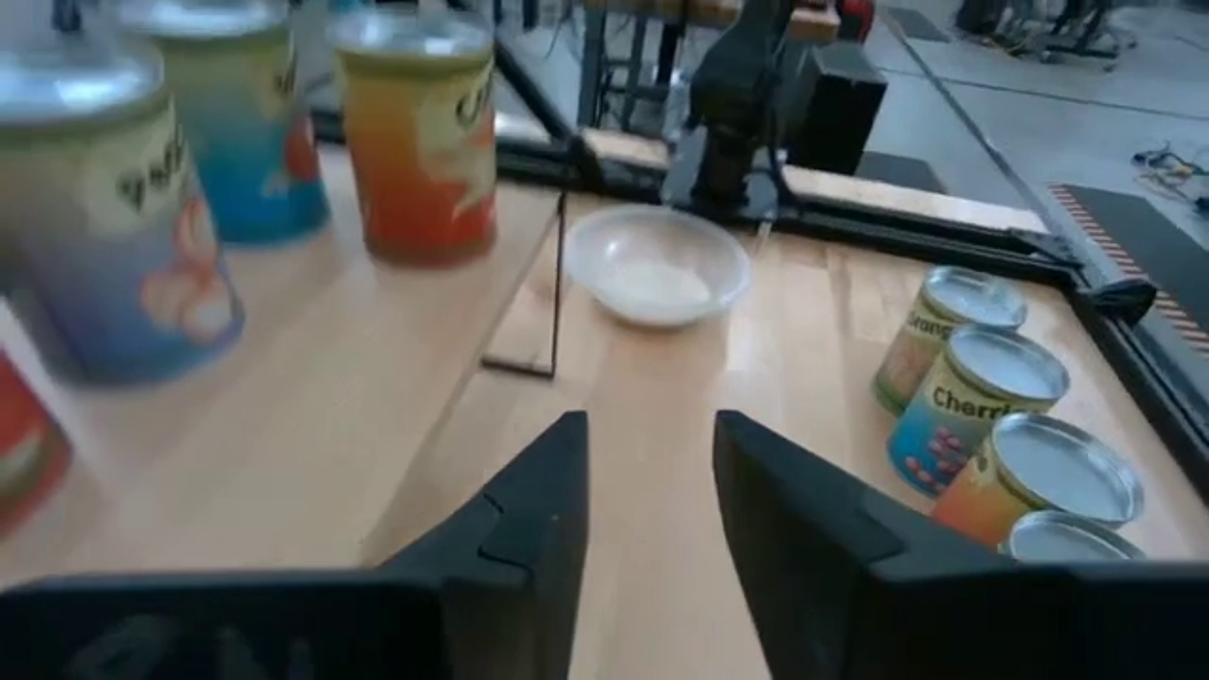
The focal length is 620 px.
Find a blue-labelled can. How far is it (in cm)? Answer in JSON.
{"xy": [123, 301], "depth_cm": 20.0}
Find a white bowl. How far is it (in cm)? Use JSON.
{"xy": [662, 265], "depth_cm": 56.8}
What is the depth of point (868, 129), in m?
2.330
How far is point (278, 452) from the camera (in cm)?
19.8
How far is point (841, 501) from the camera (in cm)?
7.0
